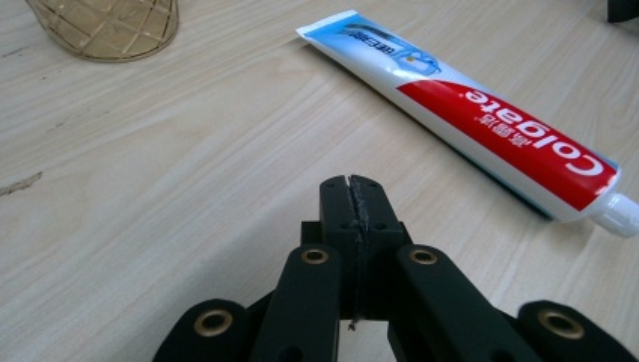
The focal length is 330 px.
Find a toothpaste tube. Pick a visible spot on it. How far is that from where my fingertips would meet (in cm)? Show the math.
Where the fingertips would meet: at (349, 199), depth ~ 11.2 cm
Toothpaste tube: at (550, 169), depth ~ 15.4 cm
Forward = object depth - fingertip depth = 15.4 - 11.2 = 4.2 cm
Right of the fingertips ~ 10.0 cm
Down from the fingertips ~ -1.2 cm
Total distance = sqrt(forward**2 + right**2 + down**2) = sqrt(4.2**2 + 10.0**2 + (-1.2)**2) = 10.9 cm
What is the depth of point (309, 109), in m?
0.19
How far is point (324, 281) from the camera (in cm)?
6.3
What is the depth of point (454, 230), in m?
0.16
